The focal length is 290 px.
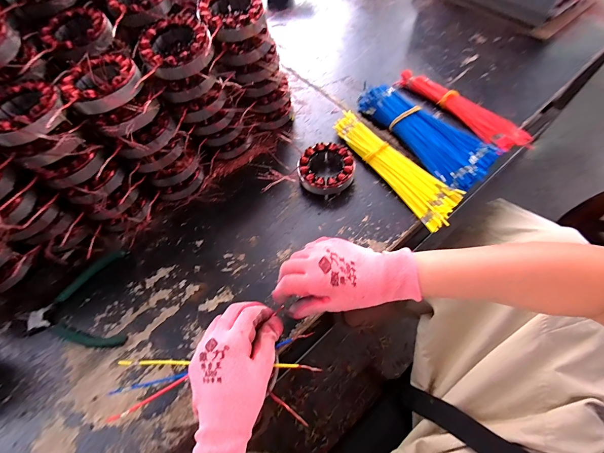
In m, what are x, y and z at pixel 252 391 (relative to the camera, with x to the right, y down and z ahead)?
(-0.046, 0.153, 0.273)

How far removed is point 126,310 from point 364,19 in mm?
773

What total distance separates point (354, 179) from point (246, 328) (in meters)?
0.289

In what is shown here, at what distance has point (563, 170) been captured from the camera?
1.046m

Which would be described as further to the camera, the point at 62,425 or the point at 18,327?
the point at 18,327

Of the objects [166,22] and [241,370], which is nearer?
[241,370]

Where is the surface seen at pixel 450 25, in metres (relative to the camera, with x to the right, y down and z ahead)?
(0.324, -0.439, 0.641)

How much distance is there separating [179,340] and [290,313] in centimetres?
15.0

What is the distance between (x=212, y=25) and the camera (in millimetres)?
372

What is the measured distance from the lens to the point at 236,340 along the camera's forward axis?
10.98 inches

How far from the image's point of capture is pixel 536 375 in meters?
0.376

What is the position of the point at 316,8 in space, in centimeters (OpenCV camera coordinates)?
(3.8, -55.4, 74.8)

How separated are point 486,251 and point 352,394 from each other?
2.178 feet

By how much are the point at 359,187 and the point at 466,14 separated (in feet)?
1.735

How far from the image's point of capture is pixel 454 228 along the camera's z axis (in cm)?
55.4

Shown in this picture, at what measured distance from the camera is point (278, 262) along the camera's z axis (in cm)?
41.1

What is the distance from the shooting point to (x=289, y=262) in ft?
1.061

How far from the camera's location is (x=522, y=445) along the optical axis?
0.330 meters

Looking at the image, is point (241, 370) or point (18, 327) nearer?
point (241, 370)

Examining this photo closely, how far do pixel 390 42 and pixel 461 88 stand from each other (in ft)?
0.633

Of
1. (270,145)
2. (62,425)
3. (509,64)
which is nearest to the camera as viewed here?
(62,425)

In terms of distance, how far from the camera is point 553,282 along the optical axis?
0.274 metres

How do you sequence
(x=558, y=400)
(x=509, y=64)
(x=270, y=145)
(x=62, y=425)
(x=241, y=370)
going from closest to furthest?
1. (x=241, y=370)
2. (x=62, y=425)
3. (x=558, y=400)
4. (x=270, y=145)
5. (x=509, y=64)
